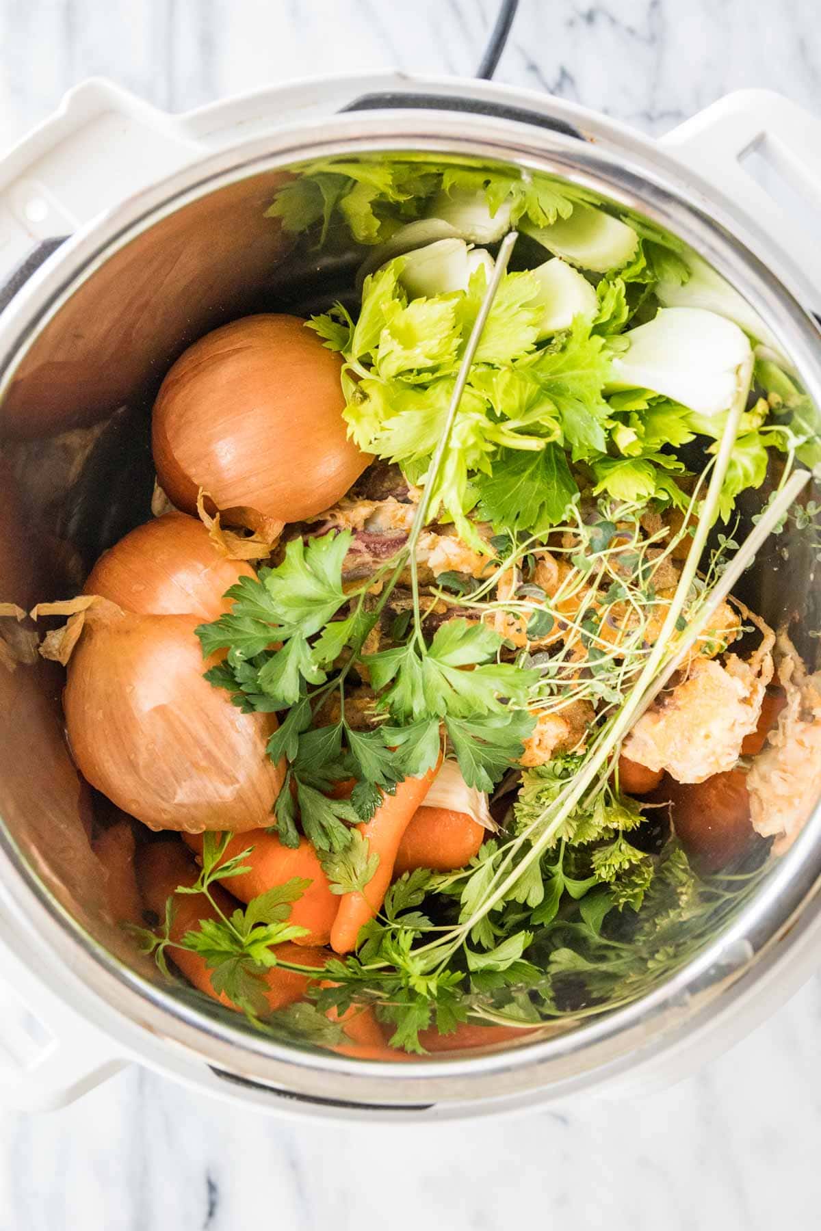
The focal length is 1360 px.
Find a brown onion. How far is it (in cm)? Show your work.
Position in the image: (164, 727)
Endpoints: (83, 629), (250, 829)
Size in the image = √((250 − 83)² + (829 − 629)²) = 261 px
Real size ≈ 7.7 cm
Distance from the camera = focal length × real size ÷ size in the image = 1360 × 7.7 ÷ 261 = 40.1 cm
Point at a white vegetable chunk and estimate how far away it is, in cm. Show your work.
Position in the image: (685, 360)
Endpoints: (614, 355), (751, 364)
Size in the image = √((751 − 614)² + (364 − 355)²) = 137 px
Real size ≈ 3.9 cm
Distance from the camera = focal length × real size ÷ size in the image = 1360 × 3.9 ÷ 137 = 38.7 cm
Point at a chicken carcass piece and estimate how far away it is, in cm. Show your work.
Position in the image: (703, 717)
Endpoints: (648, 767), (773, 639)
Size in the image = √((773 − 648)² + (767 − 639)²) = 179 px
Real size ≈ 5.5 cm
Distance from the camera = focal length × real size ÷ size in the image = 1360 × 5.5 ÷ 179 = 41.8 cm
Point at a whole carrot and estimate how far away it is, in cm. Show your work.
Position in the image: (386, 849)
Endpoints: (339, 950), (440, 758)
Size in the image = √((440 − 339)² + (950 − 758)²) = 217 px
Real size ≈ 6.8 cm
Distance from the camera = focal length × real size ÷ size in the image = 1360 × 6.8 ÷ 217 = 42.6 cm
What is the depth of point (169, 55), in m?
0.467
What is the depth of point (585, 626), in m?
0.420
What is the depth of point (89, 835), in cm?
40.8
